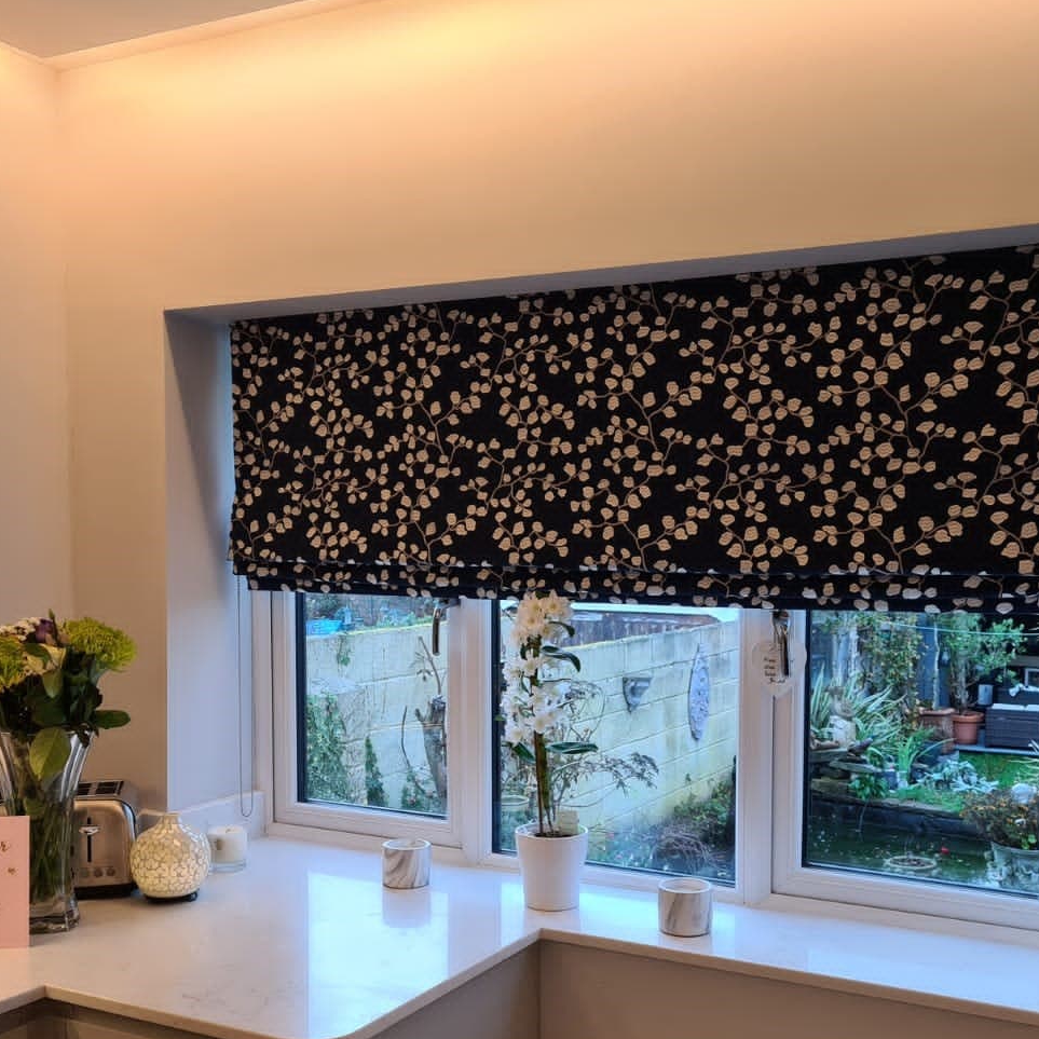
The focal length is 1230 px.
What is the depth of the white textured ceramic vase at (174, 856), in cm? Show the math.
Edge pixels: (169, 812), (169, 901)
Real size ≈ 16.1 cm
Size in pixels = 901 - 812 = 89 px
Depth = focal length × real size / size in pixels = 1230 × 16.1 / 89 = 222.5 cm
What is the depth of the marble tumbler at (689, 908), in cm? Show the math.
Edge pixels: (685, 877), (685, 938)
Real size ≈ 9.9 cm
Size in pixels = 938 - 877 = 61 px
Depth = focal length × real size / size in pixels = 1230 × 9.9 / 61 = 199.6 cm
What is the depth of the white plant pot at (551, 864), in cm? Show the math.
Edge pixels: (533, 826), (533, 910)
Real size ≈ 14.7 cm
Size in pixels = 910 - 826 = 84 px
Depth = focal length × real size / size in pixels = 1230 × 14.7 / 84 = 215.2 cm
